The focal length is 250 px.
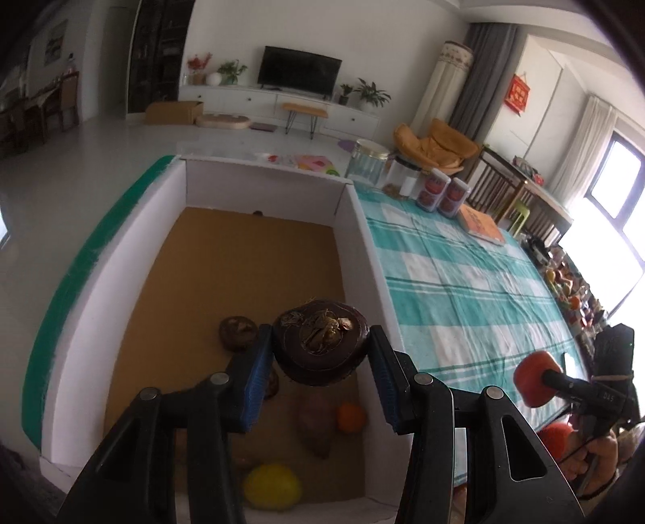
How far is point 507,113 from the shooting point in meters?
1.648

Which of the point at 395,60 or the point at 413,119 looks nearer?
the point at 395,60

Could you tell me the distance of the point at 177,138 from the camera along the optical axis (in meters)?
1.776

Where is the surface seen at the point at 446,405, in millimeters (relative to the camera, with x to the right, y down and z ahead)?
(40, 43, 62)

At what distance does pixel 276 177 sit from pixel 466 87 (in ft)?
9.526

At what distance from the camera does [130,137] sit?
1685 mm

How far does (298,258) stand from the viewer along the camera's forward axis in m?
0.390

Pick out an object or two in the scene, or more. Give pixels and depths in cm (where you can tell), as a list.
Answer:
- small orange (352,417): 22.2 cm
- yellow fruit (272,487)
- mangosteen (320,346): 10.2 cm
- white box (120,258): 20.3 cm

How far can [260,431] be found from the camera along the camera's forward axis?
20.7 centimetres

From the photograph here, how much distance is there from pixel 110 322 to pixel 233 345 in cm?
14.1

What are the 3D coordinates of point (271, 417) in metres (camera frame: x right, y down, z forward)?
(-0.050, 0.156, 0.221)

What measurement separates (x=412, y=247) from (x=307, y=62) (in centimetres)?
265.0

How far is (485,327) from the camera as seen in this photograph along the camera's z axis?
0.405m

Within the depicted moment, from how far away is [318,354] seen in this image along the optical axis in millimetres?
101

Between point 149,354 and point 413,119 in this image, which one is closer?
point 149,354

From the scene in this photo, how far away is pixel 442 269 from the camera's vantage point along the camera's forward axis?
48.9cm

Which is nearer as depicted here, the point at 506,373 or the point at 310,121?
the point at 506,373

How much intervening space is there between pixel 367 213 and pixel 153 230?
44.0 cm
